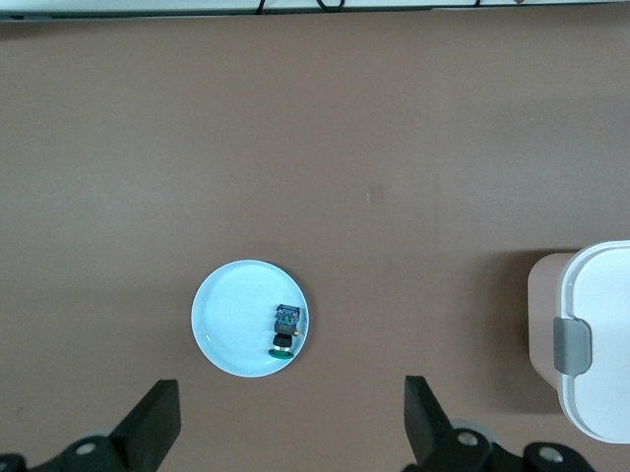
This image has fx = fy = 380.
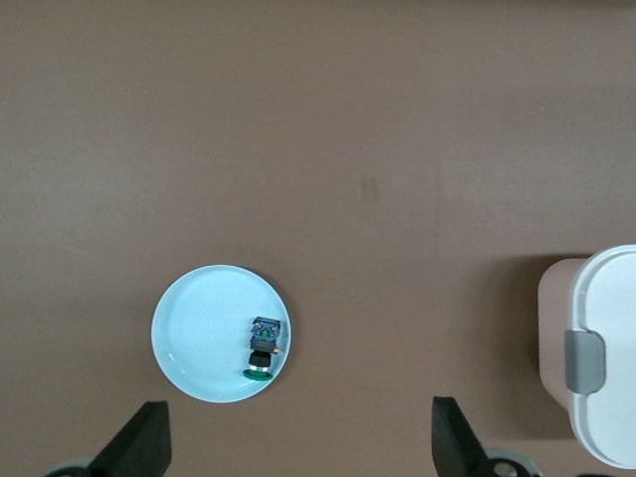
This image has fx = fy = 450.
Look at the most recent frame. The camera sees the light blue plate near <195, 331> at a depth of 604 millimeters.
